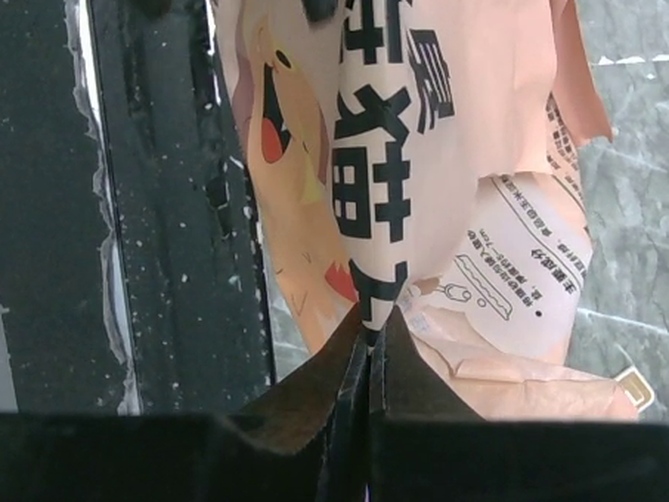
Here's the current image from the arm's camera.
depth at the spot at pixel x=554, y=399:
136 mm
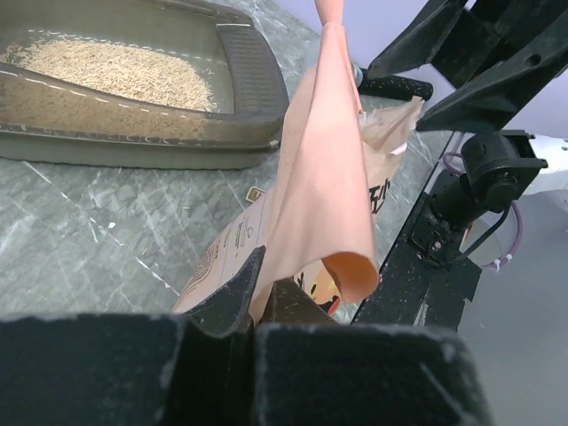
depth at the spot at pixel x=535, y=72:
231 mm
